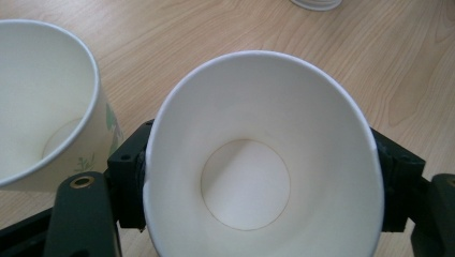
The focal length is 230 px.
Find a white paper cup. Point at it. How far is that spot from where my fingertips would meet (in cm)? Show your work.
Where the fingertips would meet: pixel (248, 132), depth ≈ 11.2 cm
White paper cup: pixel (245, 184), depth ≈ 12.7 cm
Forward = object depth - fingertip depth = 12.7 - 11.2 = 1.5 cm
Right of the fingertips ≈ 0.0 cm
Down from the fingertips ≈ 2.9 cm
Distance = sqrt(forward^2 + right^2 + down^2) = sqrt(1.5^2 + 0.0^2 + 2.9^2) = 3.3 cm
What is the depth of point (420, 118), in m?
0.200
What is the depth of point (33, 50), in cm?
10.8
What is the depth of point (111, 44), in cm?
19.6
